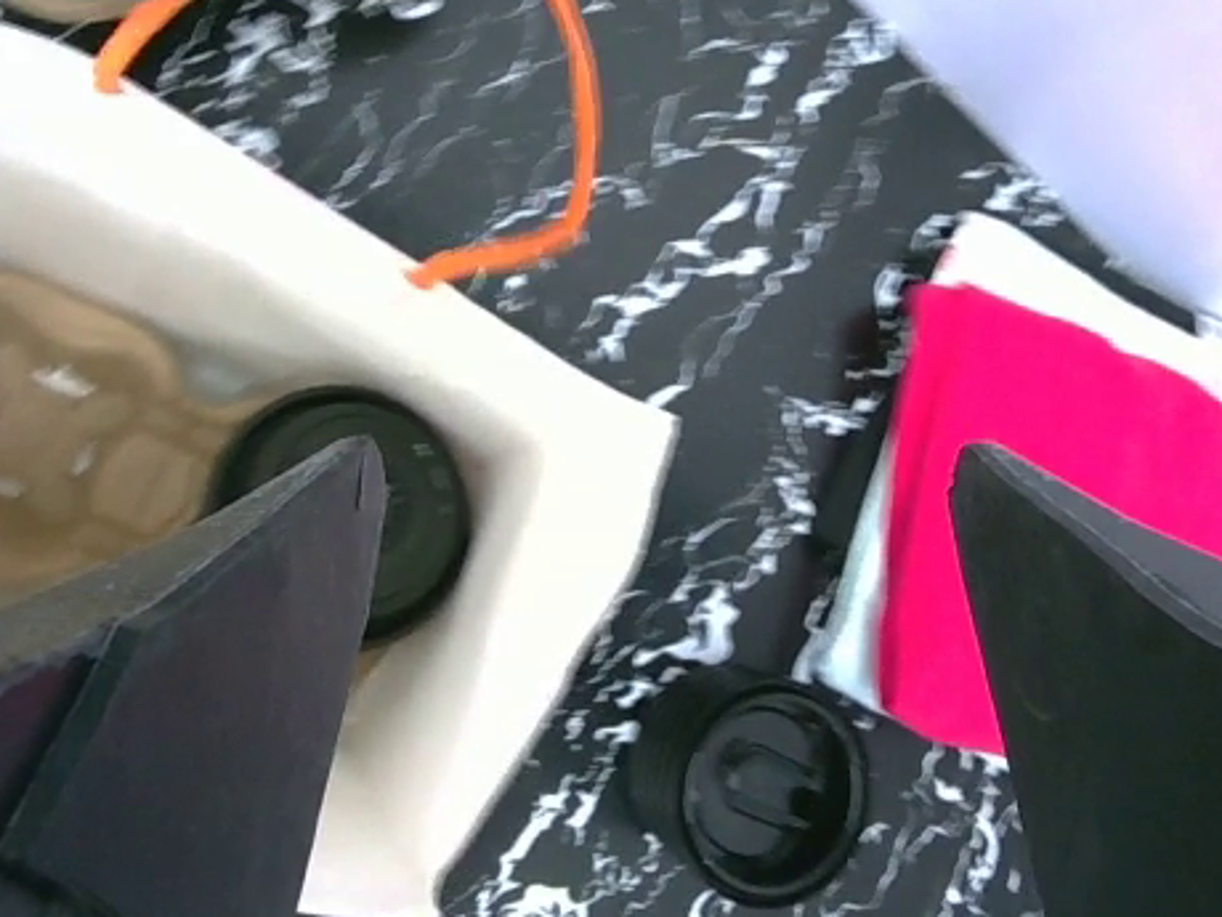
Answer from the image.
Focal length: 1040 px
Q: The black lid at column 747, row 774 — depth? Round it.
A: 44 cm.
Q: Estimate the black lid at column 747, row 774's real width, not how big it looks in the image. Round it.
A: The black lid at column 747, row 774: about 10 cm.
